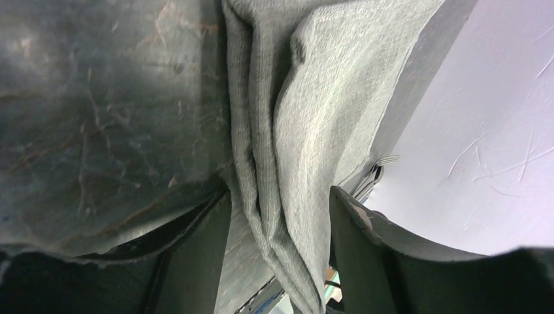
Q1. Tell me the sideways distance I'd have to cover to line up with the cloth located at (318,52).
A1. 1.9 centimeters right

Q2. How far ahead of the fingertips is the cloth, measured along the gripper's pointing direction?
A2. Approximately 3.6 centimeters

